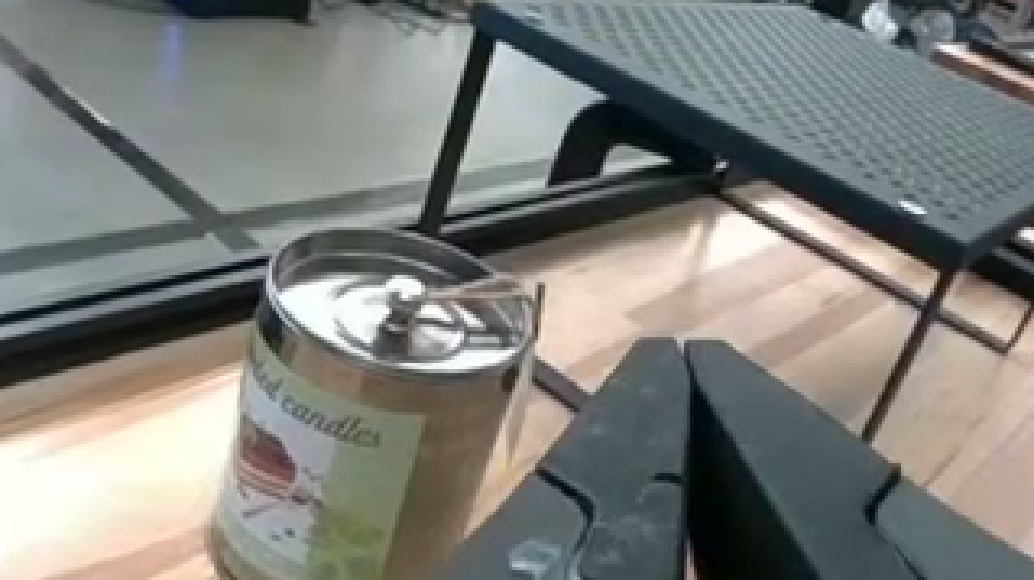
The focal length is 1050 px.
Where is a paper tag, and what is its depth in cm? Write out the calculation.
Pixel: (329, 448)
Edges: (234, 451), (403, 498)
Span in the image = √((403 - 234)² + (498 - 451)²) = 175 px
Real span ≈ 4.9 cm
Distance = focal length × real span / span in the image = 1050 × 4.9 / 175 = 29.4 cm
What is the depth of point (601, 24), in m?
0.457
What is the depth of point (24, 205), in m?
2.013
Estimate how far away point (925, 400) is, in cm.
54.3
